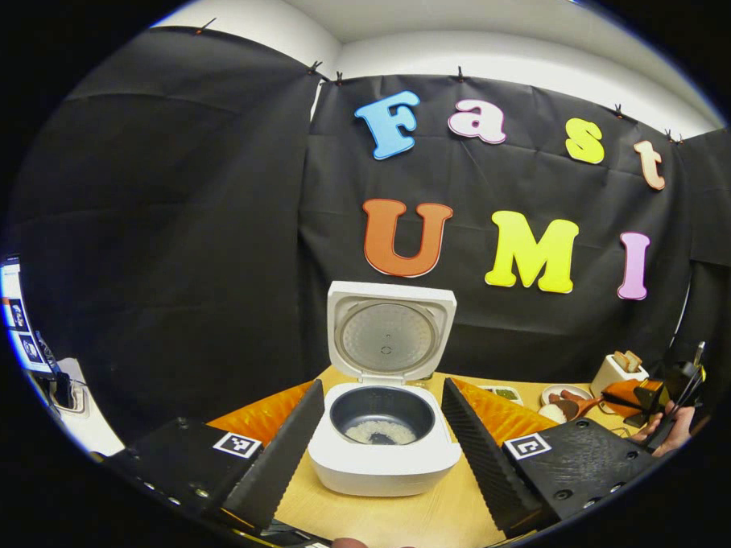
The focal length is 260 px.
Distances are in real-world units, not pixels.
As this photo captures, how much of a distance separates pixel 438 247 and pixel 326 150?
597 millimetres

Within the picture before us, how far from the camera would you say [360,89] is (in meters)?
0.81

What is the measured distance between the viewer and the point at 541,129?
62.5cm

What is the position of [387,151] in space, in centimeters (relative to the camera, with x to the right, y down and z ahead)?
(7.0, -50.7, 83.9)

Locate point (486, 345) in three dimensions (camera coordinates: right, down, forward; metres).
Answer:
(0.408, 0.282, 0.776)

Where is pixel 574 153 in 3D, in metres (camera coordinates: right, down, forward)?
(0.726, -0.496, 0.585)

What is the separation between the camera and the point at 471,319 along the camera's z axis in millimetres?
791

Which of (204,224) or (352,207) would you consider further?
(352,207)

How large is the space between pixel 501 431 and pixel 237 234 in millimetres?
795

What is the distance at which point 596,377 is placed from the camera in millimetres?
504

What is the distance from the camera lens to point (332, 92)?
0.84 meters

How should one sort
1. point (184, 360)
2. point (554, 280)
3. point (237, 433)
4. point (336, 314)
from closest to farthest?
point (237, 433)
point (336, 314)
point (184, 360)
point (554, 280)

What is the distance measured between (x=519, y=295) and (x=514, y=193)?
39.2 centimetres

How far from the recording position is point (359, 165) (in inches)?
34.28

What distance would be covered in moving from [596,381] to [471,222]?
2.500ft

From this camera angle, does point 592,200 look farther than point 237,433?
Yes

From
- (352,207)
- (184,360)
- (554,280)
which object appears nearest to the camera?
(184,360)

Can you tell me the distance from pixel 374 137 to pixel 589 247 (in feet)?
2.95

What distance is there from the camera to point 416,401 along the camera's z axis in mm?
450

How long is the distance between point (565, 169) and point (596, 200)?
16.9 cm

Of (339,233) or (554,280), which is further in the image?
(339,233)

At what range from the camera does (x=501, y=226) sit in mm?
741

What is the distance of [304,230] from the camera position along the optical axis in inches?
36.02
